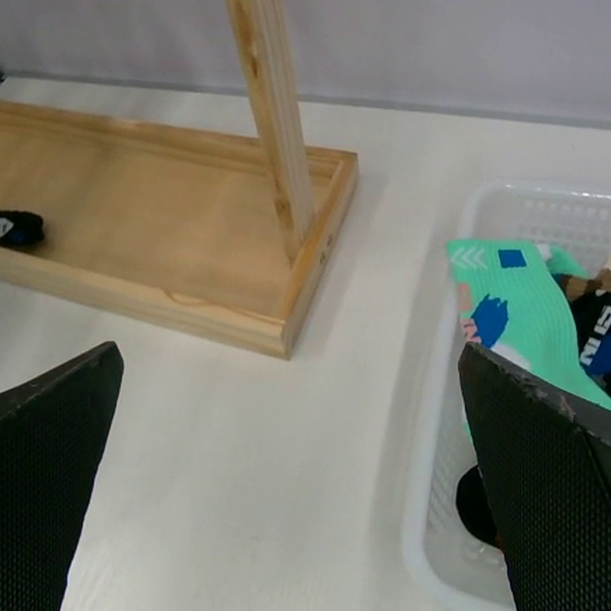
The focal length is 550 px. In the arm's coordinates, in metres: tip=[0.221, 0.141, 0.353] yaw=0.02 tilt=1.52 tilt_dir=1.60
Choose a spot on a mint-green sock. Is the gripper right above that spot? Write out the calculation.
Mint-green sock: pixel (513, 305)
Going straight down, the gripper lands at: (351, 571)
Error right in the image ≈ 0.136 m
Error up in the image ≈ 0.160 m
Image right, in the arm's axes = (cos(yaw), sin(yaw)) = (cos(0.02), sin(0.02)) = (1.000, 0.020)
Image up, in the arm's axes = (-sin(yaw), cos(yaw)) = (-0.020, 1.000)
Move = error right * image right + error up * image up = 0.136 * (1.000, 0.020) + 0.160 * (-0.020, 1.000) = (0.133, 0.163) m
Target = tip + move = (0.221, 0.141) + (0.133, 0.163) = (0.354, 0.304) m
Distance to move = sqrt(0.133^2 + 0.163^2) = 0.210 m
Lined up (within 0.02 m)? 0.210 >= 0.02, so no
